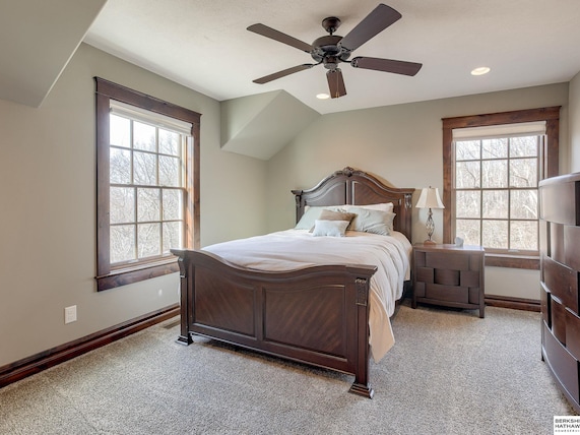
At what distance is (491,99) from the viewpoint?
11.8 ft

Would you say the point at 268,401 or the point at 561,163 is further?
the point at 561,163

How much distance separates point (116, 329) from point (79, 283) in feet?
1.78

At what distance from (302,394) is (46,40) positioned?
2625 mm

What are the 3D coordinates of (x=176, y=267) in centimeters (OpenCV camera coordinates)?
(-123, 55, 345)

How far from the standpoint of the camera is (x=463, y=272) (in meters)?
3.28

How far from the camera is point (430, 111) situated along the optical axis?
391 centimetres

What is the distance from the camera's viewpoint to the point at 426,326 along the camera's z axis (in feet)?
9.79

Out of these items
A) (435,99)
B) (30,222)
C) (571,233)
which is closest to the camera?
(571,233)

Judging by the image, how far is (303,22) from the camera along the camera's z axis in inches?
88.0

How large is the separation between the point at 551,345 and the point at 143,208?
11.6 ft

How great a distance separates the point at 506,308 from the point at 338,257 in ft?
8.39

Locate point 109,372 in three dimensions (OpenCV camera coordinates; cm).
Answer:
(-127, 109, 226)

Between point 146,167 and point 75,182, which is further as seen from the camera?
point 146,167

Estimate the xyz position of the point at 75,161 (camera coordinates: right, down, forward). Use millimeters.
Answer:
(-1712, -452, 2572)

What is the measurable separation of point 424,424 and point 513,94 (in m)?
3.64

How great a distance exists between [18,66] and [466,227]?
445 centimetres

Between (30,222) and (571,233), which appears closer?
(571,233)

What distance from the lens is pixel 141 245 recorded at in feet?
10.6

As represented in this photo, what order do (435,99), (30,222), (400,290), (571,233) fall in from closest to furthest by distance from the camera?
1. (571,233)
2. (30,222)
3. (400,290)
4. (435,99)

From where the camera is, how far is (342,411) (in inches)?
69.7

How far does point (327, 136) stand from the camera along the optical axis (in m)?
4.56

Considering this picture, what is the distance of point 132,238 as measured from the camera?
3116mm
